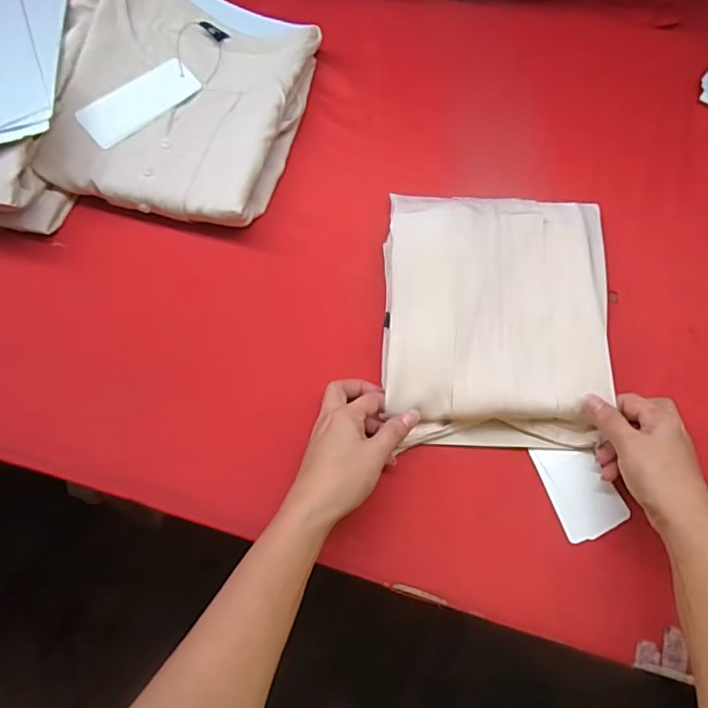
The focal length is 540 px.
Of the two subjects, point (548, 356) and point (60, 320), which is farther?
point (60, 320)

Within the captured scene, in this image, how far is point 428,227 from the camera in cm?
49.3

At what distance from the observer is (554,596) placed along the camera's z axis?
41.7 centimetres

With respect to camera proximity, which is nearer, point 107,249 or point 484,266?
point 484,266

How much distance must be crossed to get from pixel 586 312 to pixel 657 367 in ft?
0.340

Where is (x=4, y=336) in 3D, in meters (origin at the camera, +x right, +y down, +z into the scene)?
(-0.326, -0.014, 0.539)

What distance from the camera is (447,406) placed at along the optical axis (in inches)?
17.63

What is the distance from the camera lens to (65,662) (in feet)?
3.962

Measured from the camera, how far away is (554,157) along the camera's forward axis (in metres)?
0.586

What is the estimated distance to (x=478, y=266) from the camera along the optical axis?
1.568 feet

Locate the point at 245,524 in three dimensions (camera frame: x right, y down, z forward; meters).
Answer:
(-0.088, 0.143, 0.450)

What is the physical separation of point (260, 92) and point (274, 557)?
18.22 inches

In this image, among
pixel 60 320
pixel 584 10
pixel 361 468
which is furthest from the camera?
pixel 584 10

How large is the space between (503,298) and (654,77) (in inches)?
14.67

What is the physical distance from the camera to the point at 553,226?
504mm

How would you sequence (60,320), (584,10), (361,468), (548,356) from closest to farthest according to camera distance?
(361,468) < (548,356) < (60,320) < (584,10)

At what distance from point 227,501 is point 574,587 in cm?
29.8

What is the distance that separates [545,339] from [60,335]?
45.2cm

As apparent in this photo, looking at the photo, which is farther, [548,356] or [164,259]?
[164,259]

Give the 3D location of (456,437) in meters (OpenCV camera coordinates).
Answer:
(0.092, 0.074, 0.465)

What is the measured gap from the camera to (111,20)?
57.6cm

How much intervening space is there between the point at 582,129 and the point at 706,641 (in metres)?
0.516

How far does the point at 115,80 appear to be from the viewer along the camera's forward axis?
579 mm
